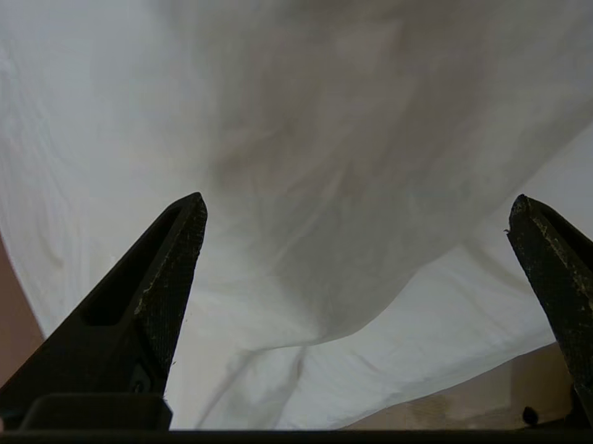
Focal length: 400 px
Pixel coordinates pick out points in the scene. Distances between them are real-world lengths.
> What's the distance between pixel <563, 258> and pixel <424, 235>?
12.3 centimeters
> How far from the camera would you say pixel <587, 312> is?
7.6 centimeters
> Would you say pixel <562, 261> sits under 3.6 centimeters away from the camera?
no
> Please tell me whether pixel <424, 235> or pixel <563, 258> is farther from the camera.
pixel <424, 235>
